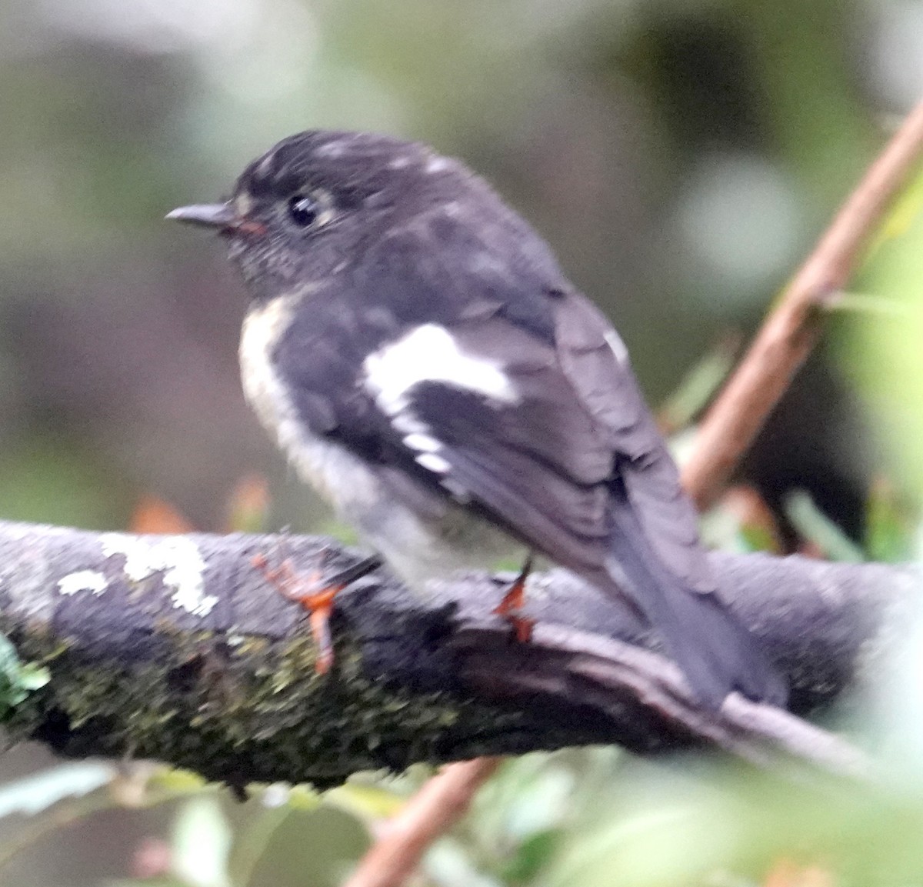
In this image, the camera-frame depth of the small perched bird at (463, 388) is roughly 0.260 metres.
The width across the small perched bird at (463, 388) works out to 0.047 metres.
